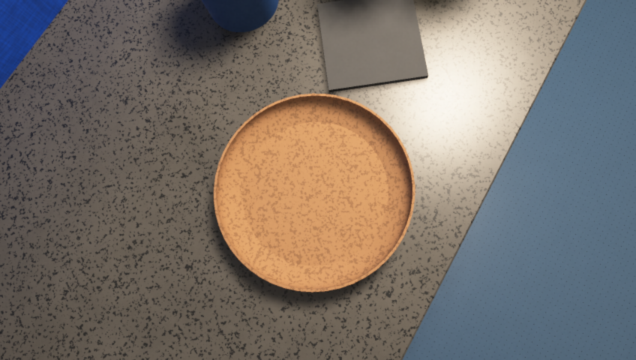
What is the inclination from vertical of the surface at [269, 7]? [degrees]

3 degrees

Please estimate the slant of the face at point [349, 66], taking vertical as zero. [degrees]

90 degrees

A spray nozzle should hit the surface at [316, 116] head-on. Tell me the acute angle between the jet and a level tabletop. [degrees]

67 degrees

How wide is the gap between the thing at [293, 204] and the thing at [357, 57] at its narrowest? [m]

0.019 metres

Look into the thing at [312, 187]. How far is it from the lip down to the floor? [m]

0.020 metres

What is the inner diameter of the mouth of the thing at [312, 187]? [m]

0.191 metres

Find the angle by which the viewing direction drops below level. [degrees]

77 degrees

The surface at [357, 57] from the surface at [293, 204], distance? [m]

0.174 metres

